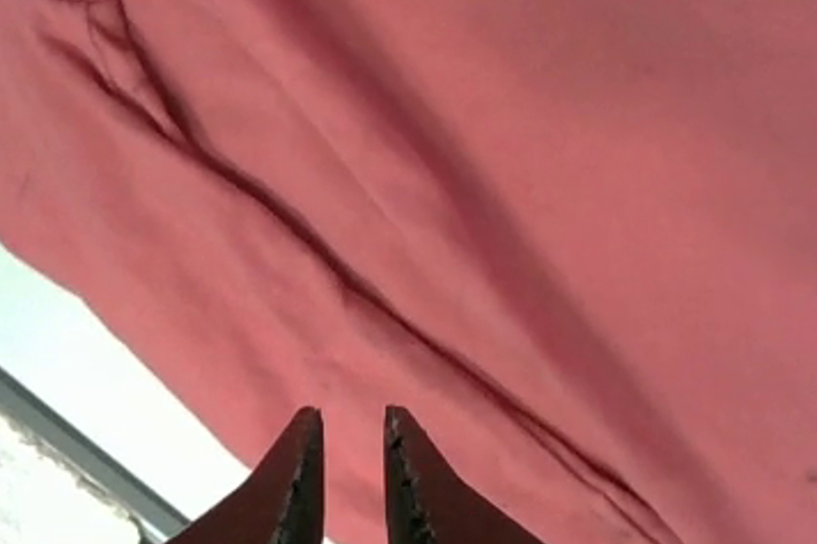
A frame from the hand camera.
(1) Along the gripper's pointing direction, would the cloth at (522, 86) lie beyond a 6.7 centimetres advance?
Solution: Yes
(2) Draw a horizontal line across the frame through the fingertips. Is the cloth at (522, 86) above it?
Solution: Yes
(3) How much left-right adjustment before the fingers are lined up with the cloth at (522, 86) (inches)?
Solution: 1.4 to the right
